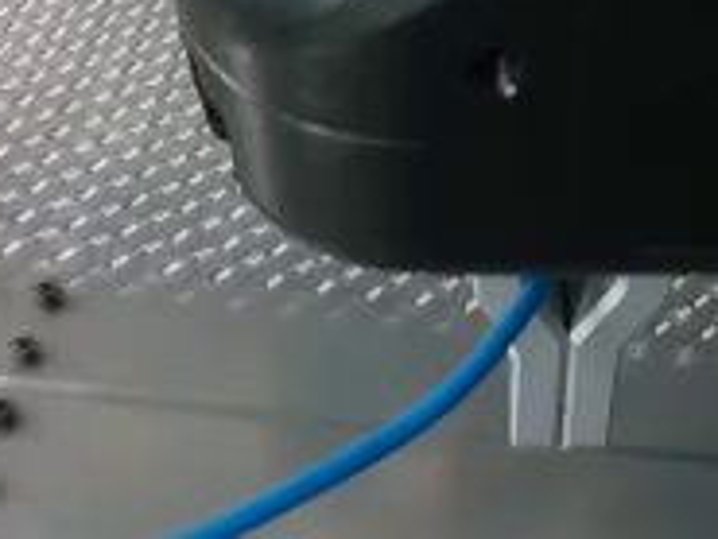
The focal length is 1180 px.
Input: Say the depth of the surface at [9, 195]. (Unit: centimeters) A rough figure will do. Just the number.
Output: 50
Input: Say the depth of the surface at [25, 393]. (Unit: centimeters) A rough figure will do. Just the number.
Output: 41
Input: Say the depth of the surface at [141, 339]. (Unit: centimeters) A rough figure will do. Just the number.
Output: 44
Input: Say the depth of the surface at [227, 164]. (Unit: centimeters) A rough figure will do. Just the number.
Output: 53
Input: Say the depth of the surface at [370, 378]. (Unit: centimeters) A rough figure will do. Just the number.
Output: 44
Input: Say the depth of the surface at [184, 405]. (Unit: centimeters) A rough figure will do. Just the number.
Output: 42
